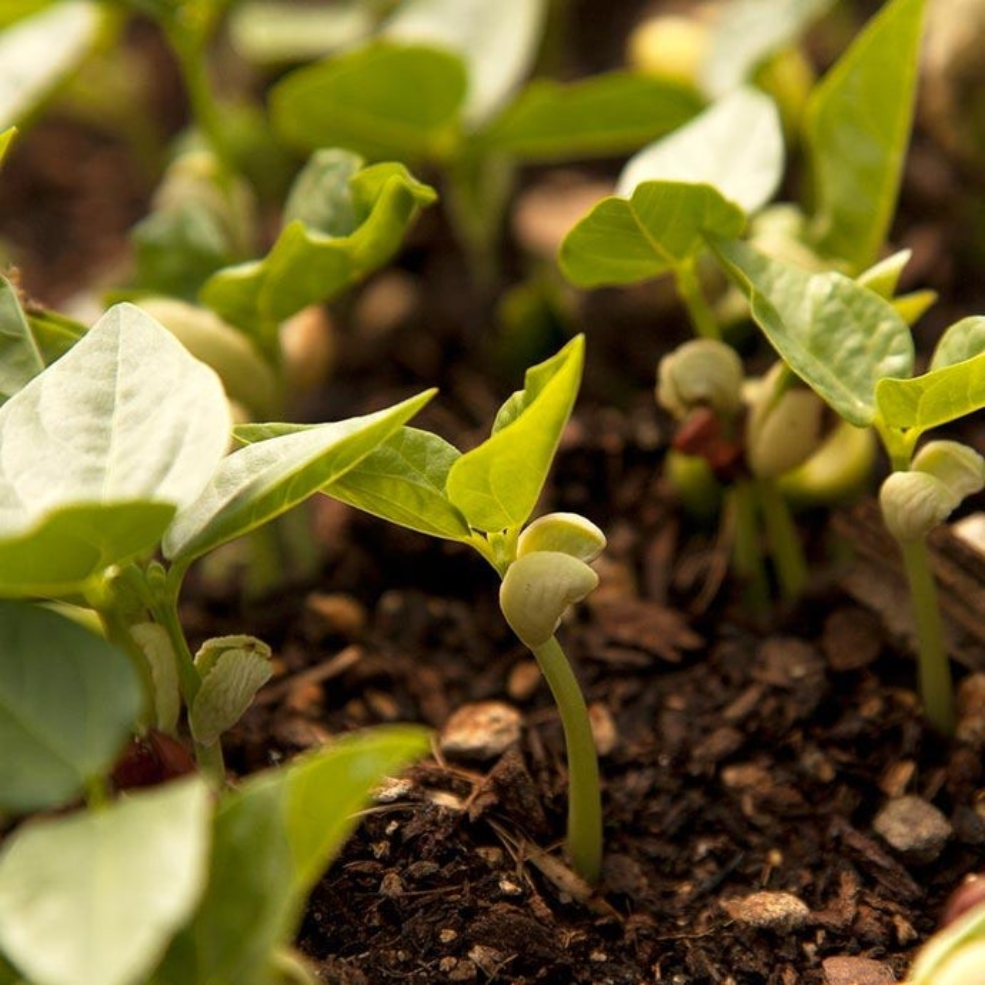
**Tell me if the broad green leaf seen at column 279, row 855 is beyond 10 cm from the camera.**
Yep

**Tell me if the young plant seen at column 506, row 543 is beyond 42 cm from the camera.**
Nope

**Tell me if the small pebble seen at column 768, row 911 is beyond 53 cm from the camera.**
Nope

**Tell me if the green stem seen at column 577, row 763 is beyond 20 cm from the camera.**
Yep

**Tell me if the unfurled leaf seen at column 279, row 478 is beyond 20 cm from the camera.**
Yep

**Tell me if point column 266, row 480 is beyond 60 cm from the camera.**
Nope

